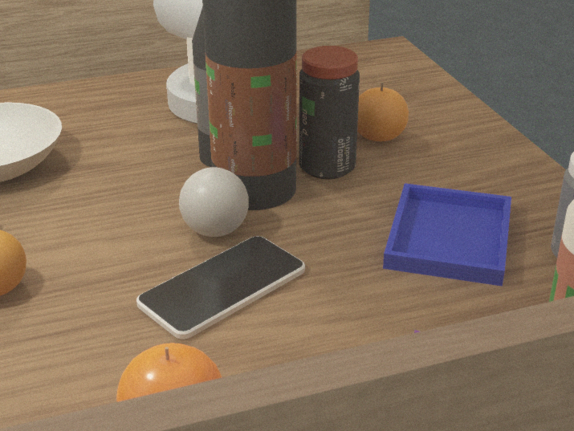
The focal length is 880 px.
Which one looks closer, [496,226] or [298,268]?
[298,268]

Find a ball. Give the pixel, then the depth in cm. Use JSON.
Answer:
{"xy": [213, 201], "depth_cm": 81.6}

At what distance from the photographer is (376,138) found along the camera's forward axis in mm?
1003

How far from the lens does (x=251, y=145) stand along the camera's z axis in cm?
85.9

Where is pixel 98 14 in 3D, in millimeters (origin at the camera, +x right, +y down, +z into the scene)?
(-277, -295, 1294)

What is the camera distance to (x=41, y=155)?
0.929 meters

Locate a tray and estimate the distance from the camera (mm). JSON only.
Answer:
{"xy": [449, 234], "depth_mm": 855}

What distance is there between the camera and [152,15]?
132.2 centimetres

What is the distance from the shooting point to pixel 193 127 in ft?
3.466

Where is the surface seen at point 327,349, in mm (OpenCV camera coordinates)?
(33, 109, 721)

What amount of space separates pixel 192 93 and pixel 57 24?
13.55 inches

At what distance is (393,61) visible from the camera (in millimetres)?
1222

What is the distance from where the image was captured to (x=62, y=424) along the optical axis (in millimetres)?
326

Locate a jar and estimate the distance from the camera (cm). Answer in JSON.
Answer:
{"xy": [328, 111], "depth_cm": 90.1}

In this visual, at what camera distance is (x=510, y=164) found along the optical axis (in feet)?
3.206

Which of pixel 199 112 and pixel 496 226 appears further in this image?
pixel 199 112

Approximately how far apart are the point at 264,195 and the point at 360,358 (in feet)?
1.784

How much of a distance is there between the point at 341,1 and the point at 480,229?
0.661m

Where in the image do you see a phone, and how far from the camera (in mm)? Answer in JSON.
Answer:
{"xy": [219, 286], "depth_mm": 778}

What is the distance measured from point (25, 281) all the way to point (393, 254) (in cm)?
33.4
